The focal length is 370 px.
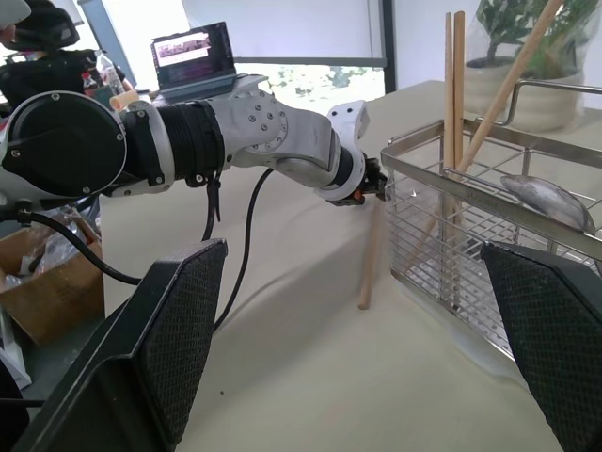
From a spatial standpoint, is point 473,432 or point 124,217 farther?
point 124,217

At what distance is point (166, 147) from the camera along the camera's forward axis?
258mm

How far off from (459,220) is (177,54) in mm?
1357

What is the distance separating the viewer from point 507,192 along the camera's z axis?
0.203 m

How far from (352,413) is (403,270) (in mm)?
145

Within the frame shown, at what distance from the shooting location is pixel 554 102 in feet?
1.891

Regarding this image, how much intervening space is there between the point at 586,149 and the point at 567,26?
0.438 m

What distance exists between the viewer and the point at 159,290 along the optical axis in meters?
0.070

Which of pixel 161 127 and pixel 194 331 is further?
pixel 161 127

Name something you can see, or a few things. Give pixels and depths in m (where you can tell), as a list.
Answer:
- metal spoon [546, 198]: 0.186 m
- laptop [193, 52]: 1.348 m
- cardboard box [42, 293]

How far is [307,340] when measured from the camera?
0.320 m

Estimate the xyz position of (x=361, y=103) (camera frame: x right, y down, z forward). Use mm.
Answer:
(72, -133, 406)

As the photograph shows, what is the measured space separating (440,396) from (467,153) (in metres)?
0.181

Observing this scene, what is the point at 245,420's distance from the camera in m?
0.271

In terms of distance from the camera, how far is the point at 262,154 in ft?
0.992

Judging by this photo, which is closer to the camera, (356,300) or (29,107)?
(29,107)

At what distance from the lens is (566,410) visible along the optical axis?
0.069 m

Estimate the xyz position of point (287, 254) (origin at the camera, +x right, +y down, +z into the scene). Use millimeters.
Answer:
(-10, 35, 423)
